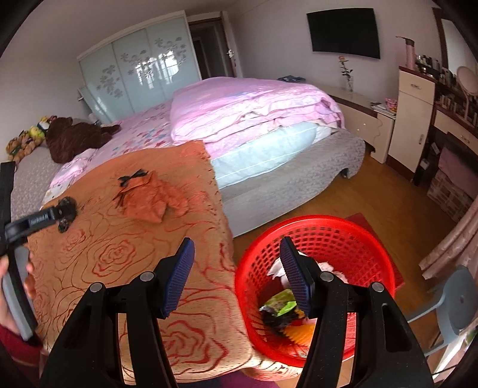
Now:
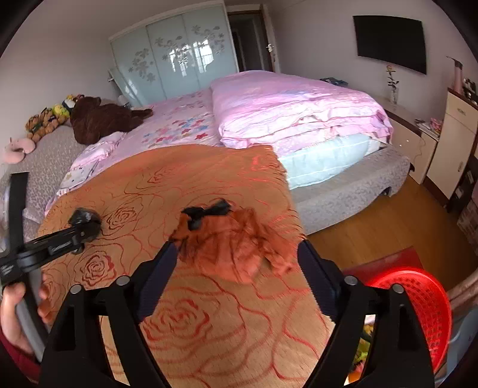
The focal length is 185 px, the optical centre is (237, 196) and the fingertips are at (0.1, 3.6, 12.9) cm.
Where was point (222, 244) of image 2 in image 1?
[139, 194]
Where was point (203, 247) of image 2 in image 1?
[130, 199]
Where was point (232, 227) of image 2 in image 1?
[143, 183]
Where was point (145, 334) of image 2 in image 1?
[98, 268]
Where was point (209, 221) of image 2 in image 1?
[131, 181]
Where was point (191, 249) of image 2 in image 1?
[125, 202]
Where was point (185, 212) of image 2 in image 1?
[119, 179]
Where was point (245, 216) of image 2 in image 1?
[150, 175]
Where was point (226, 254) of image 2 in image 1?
[141, 201]
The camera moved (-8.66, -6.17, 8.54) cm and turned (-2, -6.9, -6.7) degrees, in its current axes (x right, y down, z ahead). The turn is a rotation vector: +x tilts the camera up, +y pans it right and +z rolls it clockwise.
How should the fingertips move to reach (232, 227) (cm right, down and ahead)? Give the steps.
Match in image 1: (143, 183)
Lens distortion: too large to triangulate
Estimated depth ≈ 14.1 cm
Right of the camera = (x − centre x) × depth / focal length = (232 − 237) × 14.1 / 185 = -0.4 cm
Down from the camera = (y − centre y) × depth / focal length = (227 − 196) × 14.1 / 185 = 2.4 cm
Offset = (right, down, depth) − fingertips = (-0.4, 2.4, 14.1) − (0.1, 3.6, 12.9) = (-0.5, -1.2, 1.2) cm
Would the fingertips close on that exact spot? maybe
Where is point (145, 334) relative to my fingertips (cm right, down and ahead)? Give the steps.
Match in image 1: (98, 268)
Lens distortion: too large to triangulate
Estimated depth ≈ 12.2 cm
Right of the camera ≈ -8.8 cm
Down from the camera ≈ 13.1 cm
Offset = (right, down, depth) − fingertips = (-8.8, 13.1, 12.2) − (0.1, 3.6, 12.9) = (-8.9, 9.5, -0.7) cm
Would the fingertips close on that exact spot? no
